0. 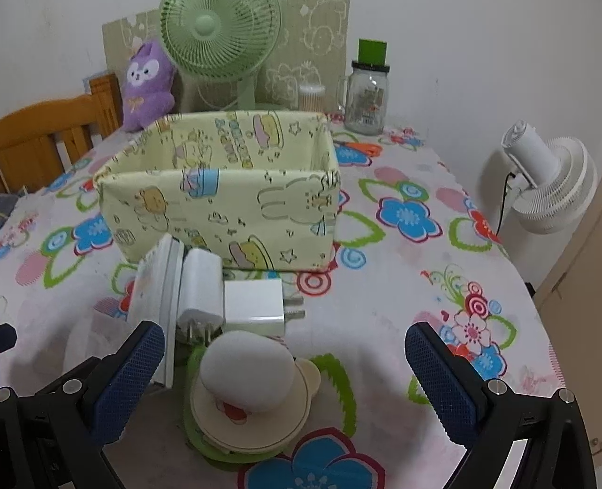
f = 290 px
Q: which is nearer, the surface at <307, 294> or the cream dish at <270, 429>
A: In the depth comparison of the surface at <307, 294> and the cream dish at <270, 429>, the closer one is the cream dish at <270, 429>.
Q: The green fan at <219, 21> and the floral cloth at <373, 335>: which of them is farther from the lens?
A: Between the floral cloth at <373, 335> and the green fan at <219, 21>, the one that lies farther from the camera is the green fan.
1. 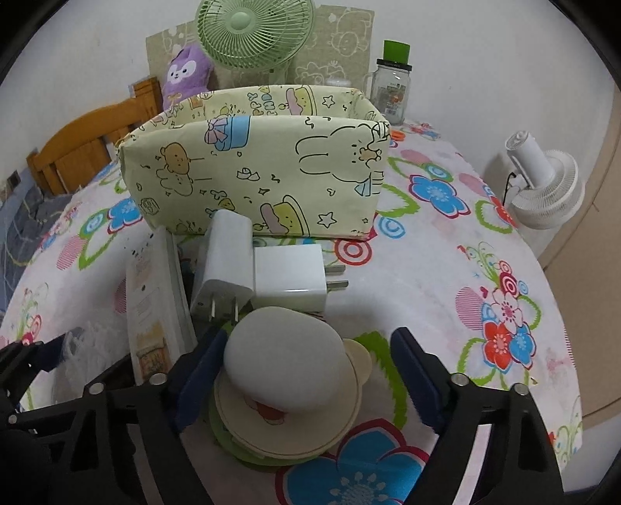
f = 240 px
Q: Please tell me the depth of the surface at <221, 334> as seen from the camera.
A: The surface at <221, 334> sits 10.1 centimetres from the camera.
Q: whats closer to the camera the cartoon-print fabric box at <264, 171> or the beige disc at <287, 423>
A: From the camera's viewpoint, the closer of the cartoon-print fabric box at <264, 171> and the beige disc at <287, 423> is the beige disc.
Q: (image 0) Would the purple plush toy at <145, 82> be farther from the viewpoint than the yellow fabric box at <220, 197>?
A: Yes
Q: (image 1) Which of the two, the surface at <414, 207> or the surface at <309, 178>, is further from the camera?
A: Given the surface at <414, 207> and the surface at <309, 178>, the farther one from the lens is the surface at <414, 207>.
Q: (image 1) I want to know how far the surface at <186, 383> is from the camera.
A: The distance between the lens and the surface at <186, 383> is 6.8 centimetres.
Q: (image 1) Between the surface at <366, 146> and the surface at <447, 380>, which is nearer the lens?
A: Weighing the surface at <447, 380> against the surface at <366, 146> for camera distance, the nearer is the surface at <447, 380>.
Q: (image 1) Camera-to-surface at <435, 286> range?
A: The camera sees the surface at <435, 286> at a depth of 16.3 centimetres.
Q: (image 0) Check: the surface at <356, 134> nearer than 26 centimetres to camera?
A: No
